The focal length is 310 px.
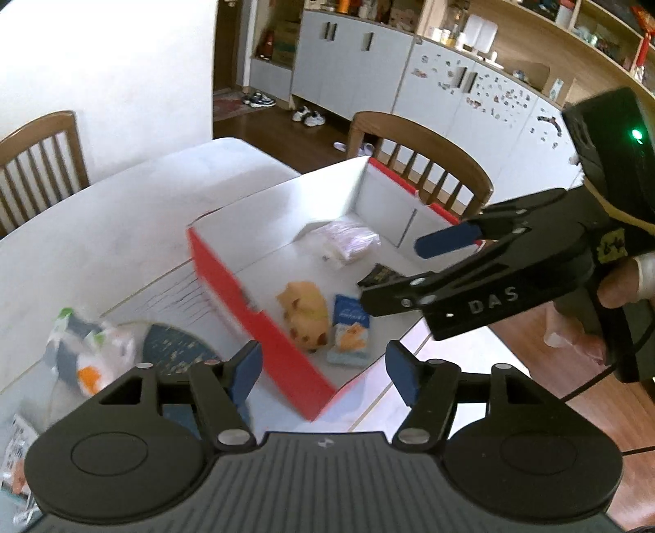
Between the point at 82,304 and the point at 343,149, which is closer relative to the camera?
the point at 82,304

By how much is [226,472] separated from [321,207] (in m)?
0.408

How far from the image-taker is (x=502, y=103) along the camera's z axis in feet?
4.369

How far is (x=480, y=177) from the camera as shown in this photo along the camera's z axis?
0.701 m

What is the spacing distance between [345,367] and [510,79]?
1.778m

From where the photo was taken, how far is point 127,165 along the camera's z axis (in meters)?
1.023

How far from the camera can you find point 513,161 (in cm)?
147.1

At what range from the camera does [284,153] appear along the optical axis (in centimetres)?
204.0

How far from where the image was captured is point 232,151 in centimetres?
57.1

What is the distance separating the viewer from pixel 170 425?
5.8 centimetres

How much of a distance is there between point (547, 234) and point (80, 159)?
4.126 ft

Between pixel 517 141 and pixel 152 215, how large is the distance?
1804 mm

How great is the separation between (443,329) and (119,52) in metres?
1.235

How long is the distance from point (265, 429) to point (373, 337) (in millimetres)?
166

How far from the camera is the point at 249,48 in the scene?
233.1 cm

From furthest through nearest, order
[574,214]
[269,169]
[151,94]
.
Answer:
1. [151,94]
2. [269,169]
3. [574,214]

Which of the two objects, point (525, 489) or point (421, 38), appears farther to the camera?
point (421, 38)

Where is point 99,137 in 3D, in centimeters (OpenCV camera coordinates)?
(-86.3, -50.7, 83.9)

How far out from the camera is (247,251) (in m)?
0.372

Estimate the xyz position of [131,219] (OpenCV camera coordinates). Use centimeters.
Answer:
(-30.9, -8.1, 40.9)

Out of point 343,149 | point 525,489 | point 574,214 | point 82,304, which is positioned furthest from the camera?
point 343,149

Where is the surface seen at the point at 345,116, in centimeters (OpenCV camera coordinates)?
(14.7, -119.6, 214.9)

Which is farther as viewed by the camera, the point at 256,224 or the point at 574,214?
the point at 256,224
